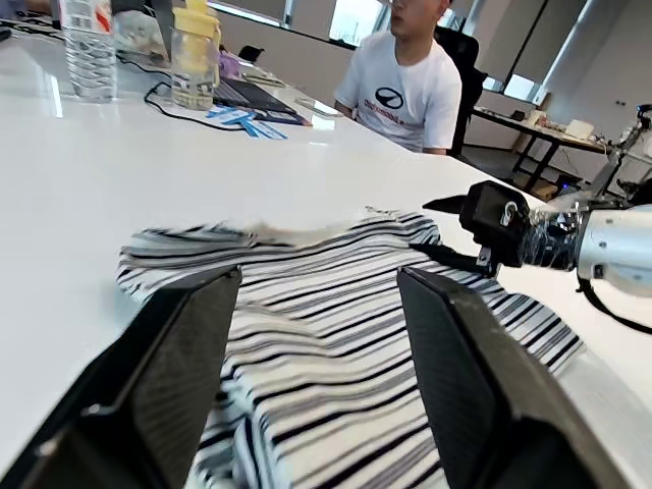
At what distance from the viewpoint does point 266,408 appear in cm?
15.4

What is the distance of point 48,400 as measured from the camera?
0.148 m

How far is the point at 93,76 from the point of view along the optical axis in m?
0.483

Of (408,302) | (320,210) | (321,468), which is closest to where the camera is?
(408,302)

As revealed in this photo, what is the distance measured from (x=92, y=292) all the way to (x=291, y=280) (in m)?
0.135

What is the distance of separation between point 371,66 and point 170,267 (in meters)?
1.107

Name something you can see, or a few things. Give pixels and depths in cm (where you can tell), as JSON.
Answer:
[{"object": "water bottle", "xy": [93, 52]}, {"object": "yellow-lidded jar", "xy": [196, 56], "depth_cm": 56.7}, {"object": "shirt", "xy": [336, 337], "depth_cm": 21.6}]

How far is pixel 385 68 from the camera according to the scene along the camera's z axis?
103.2 cm

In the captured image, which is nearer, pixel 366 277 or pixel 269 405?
pixel 269 405

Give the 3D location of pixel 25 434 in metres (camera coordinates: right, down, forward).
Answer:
(-0.136, 0.078, 0.135)

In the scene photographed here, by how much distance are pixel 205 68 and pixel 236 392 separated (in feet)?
2.080

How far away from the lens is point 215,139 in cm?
50.4

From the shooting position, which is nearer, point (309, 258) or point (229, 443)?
point (229, 443)

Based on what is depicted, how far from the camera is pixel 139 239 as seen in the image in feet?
0.761

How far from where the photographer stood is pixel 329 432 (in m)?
0.157

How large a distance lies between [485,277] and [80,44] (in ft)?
2.131

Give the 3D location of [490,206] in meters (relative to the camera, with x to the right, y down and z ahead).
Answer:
(0.155, -0.053, 0.296)

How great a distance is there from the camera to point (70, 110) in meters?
0.449
